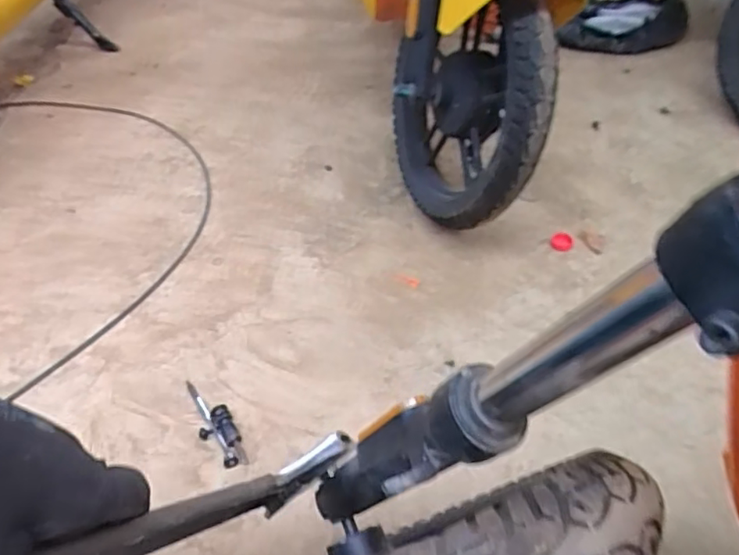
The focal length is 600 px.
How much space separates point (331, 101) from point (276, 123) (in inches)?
5.81

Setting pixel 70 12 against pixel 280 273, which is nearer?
pixel 280 273

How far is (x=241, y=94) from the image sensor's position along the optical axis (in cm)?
129.5

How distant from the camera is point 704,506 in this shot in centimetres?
62.8

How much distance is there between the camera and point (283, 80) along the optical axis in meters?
1.415

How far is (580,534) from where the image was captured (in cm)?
27.0

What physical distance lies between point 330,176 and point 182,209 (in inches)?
10.35

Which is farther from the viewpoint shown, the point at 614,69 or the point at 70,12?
the point at 70,12

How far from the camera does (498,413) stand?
0.271 meters

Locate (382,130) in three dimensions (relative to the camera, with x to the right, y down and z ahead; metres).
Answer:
(0.025, -0.286, 1.162)

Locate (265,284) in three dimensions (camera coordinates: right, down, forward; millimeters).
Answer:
(-152, 11, 880)

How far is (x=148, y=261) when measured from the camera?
3.091 feet

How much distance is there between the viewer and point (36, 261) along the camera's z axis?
95.5cm

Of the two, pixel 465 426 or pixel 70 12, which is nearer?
pixel 465 426

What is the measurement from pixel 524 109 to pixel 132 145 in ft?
2.748

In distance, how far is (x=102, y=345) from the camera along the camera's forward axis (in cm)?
82.2

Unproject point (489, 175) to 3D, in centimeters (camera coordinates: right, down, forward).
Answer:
(15.6, -13.3, 78.0)

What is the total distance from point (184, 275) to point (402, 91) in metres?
0.421

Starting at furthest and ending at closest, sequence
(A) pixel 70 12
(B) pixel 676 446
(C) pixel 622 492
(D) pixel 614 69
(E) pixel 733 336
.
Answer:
(A) pixel 70 12 > (D) pixel 614 69 > (B) pixel 676 446 > (C) pixel 622 492 > (E) pixel 733 336

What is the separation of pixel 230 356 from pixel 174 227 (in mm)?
318

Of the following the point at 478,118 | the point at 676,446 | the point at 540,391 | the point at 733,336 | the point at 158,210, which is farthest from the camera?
the point at 158,210

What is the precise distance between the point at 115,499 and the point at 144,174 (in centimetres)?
97.9

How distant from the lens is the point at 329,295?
86.3 centimetres
